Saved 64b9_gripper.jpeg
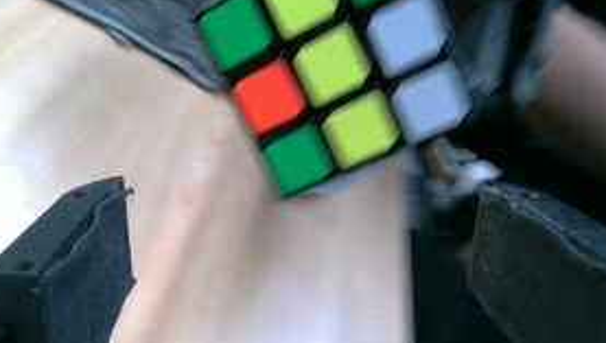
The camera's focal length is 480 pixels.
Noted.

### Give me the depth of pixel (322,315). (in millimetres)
220 mm, roughly.

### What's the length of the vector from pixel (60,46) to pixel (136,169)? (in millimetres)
roughly 82 mm

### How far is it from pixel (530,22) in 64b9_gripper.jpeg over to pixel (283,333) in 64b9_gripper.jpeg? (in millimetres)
Looks like 165 mm.

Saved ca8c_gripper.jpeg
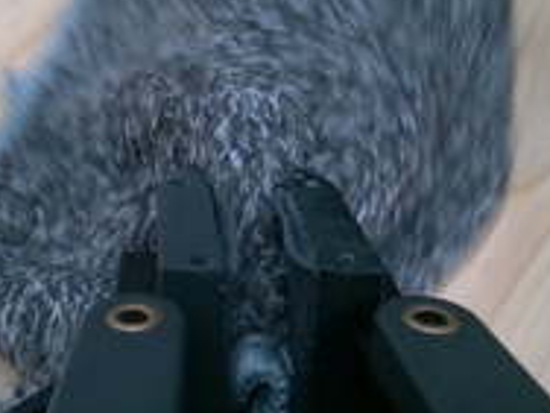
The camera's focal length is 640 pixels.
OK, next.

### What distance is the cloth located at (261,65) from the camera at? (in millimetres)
The depth is 145 mm.

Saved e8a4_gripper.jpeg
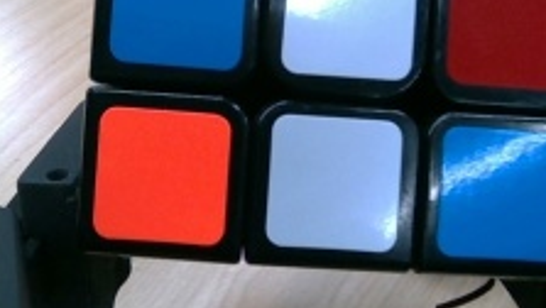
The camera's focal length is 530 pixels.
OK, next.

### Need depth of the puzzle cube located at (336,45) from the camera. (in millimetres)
It's 56 mm away.

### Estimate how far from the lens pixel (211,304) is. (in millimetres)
Roughly 153 mm.

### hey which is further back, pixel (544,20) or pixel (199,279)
Pixel (199,279), by depth.

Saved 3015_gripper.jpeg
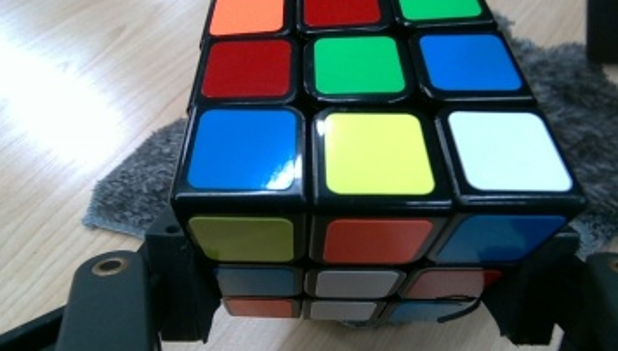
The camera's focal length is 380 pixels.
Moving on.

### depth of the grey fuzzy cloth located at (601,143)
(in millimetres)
134 mm, roughly.

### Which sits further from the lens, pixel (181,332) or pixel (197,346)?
The farther one is pixel (197,346).

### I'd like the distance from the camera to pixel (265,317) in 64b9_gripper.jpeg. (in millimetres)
Pixel (265,317) in 64b9_gripper.jpeg sits about 202 mm away.

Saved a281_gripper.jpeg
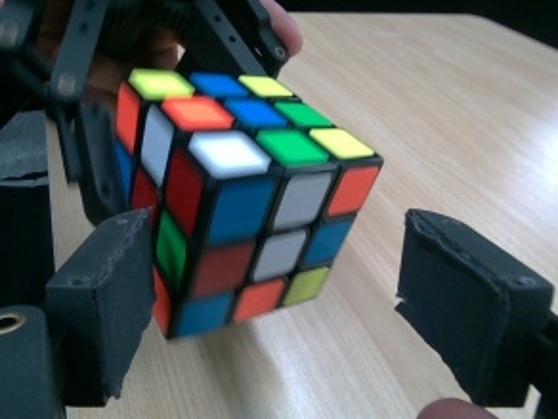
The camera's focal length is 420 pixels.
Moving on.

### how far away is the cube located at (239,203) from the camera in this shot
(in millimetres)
About 94 mm from the camera.

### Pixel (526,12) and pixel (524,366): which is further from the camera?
It would be pixel (526,12).

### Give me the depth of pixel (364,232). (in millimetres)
Close to 225 mm.

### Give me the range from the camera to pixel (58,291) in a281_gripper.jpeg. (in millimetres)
Its depth is about 61 mm.

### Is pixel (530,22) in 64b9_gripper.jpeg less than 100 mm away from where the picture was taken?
nope

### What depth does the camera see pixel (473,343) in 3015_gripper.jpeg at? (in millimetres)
The depth is 133 mm.

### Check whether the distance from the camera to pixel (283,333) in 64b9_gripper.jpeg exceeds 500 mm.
nope

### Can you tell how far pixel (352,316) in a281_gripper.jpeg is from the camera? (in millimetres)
Close to 183 mm.

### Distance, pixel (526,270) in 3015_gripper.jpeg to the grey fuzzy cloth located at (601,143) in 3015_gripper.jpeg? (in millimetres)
That's roughly 97 mm.

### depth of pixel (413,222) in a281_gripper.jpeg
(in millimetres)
Its depth is about 92 mm.

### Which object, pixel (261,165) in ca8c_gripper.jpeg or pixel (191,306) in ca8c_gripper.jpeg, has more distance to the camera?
Looks like pixel (261,165) in ca8c_gripper.jpeg.

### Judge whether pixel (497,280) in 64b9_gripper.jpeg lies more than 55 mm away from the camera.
yep

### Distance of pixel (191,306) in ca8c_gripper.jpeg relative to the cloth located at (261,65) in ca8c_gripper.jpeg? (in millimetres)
About 80 mm, straight-line.

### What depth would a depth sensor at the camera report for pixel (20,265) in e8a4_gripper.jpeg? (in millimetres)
Roughly 64 mm.

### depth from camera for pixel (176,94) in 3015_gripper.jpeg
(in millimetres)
Approximately 226 mm.

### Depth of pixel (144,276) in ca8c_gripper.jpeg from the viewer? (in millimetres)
Maybe 88 mm.

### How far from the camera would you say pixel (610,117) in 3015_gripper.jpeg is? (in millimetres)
Roughly 139 mm.

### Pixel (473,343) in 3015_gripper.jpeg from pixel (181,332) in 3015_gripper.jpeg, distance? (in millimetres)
107 mm

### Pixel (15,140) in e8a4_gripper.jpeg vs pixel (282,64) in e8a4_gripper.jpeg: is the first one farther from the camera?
yep

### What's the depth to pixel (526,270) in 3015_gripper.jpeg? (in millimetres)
About 66 mm from the camera.

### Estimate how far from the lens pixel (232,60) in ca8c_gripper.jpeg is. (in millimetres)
I'd say 146 mm.

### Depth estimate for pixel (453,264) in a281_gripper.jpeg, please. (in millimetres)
Approximately 79 mm.

